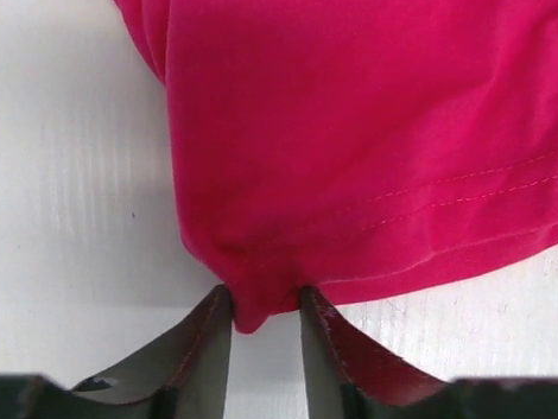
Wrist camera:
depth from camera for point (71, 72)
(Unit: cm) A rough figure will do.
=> I'd estimate 14 cm.
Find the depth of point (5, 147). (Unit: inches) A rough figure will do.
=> I'd say 6 in.
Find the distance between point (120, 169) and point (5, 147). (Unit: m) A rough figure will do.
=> Looks like 0.04 m.
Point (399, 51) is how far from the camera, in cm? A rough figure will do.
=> Around 14 cm.
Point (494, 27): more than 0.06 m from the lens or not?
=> yes
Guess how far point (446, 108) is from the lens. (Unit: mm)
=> 139 mm, roughly.
